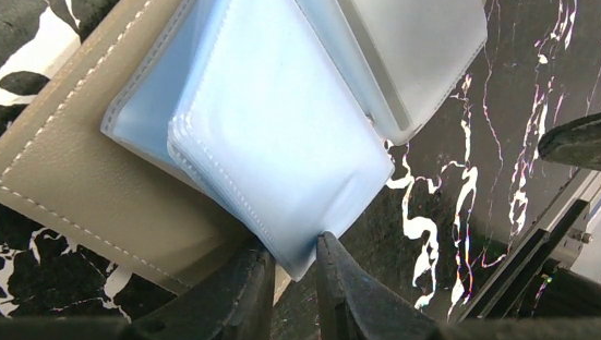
1. Which is nearer to the camera, would you say: the surface at 406,199 or the surface at 213,278?
The surface at 213,278.
2. From this vantage point, how far off is the surface at 437,174?
222 mm.
3. does the camera sit more than 700 mm from the surface at 518,303
Nope.
4. What's the distance to the surface at 1,328 from the camera position?
33 mm.
5. Estimate the camera's range to the surface at 298,251.
133 mm.
6. Measure the surface at 518,303 to the surface at 298,251, straight line.
297 mm.
7. Estimate the distance that separates the surface at 406,199 and the surface at 437,174.
24 mm.
8. Find the distance between the surface at 220,199 and the camera.
103 mm.
